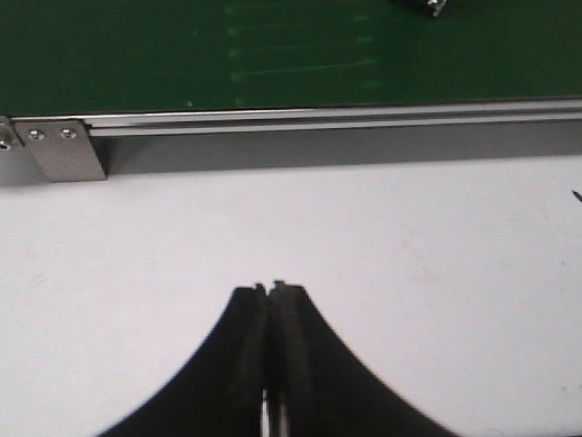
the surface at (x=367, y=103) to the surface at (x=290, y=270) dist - 0.107 m
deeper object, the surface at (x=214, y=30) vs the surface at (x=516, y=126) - The surface at (x=516, y=126)
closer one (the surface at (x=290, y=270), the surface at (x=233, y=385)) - The surface at (x=233, y=385)
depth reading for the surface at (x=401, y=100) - 0.295 m
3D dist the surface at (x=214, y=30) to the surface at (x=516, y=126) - 0.217 m
